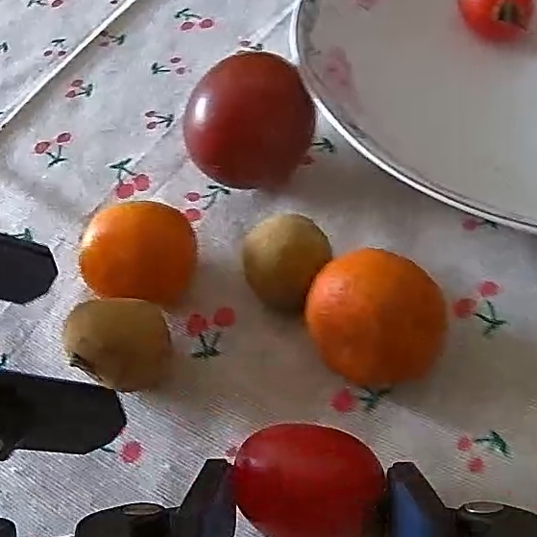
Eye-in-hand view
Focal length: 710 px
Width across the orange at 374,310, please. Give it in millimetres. 34mm
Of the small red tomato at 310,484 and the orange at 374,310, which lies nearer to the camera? The small red tomato
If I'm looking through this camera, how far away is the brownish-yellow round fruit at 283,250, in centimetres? 19.1cm
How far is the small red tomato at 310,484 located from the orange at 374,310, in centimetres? 4.9cm
